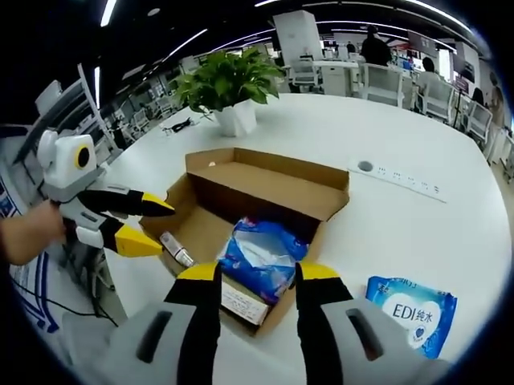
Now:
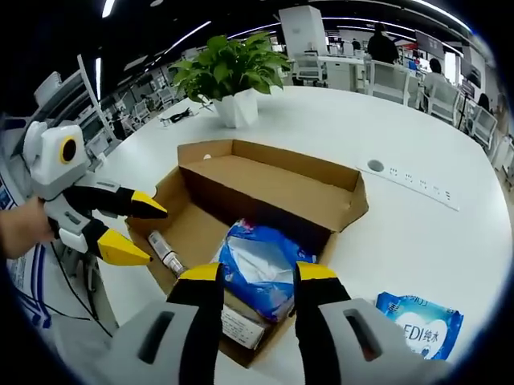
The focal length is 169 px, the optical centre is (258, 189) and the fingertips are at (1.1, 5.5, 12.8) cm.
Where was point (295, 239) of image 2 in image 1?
[292, 230]
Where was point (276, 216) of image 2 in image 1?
[275, 213]
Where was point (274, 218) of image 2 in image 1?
[273, 214]
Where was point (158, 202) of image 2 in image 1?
[168, 203]
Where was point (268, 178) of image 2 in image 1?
[267, 181]
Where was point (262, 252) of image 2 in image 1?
[264, 242]
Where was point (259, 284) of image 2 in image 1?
[262, 267]
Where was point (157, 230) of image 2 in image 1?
[168, 231]
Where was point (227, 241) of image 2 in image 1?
[234, 235]
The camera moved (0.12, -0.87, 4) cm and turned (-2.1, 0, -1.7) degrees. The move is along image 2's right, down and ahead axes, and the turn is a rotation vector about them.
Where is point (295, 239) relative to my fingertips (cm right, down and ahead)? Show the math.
In image 1: (292, 230)
Lens distortion: small
Corrected for the turn = (292, 230) rotated by (2.1, 0, 1.7) degrees = (291, 224)
Shift in y = 224 − 239 = -15 px
Pixels from centre = 224 − 189 = 35 px
Depth = (focal length × move down − pixels from centre × move ahead) ÷ shift = (169 × (-0.87) − 35 × 4) ÷ (-15) = (-147.03 − 140) ÷ (-15) = -287.03 ÷ (-15) = 19.1 cm
Right of the camera ≈ 4.5 cm
Down from the camera ≈ 5.9 cm
Offset = (right, down, depth) − fingertips = (4.5, 5.9, 19.1) − (1.1, 5.5, 12.8) = (3.4, 0.4, 6.3) cm
Between the fingers? no
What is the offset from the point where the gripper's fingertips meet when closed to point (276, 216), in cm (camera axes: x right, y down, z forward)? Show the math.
In image 1: (275, 213)
Lens distortion: too large to triangulate
Depth ≈ 19.7 cm
Right of the camera ≈ 2.2 cm
Down from the camera ≈ 3.3 cm
Offset = (right, down, depth) − fingertips = (2.2, 3.3, 19.7) − (1.1, 5.5, 12.8) = (1.1, -2.2, 6.9) cm
Between the fingers? no
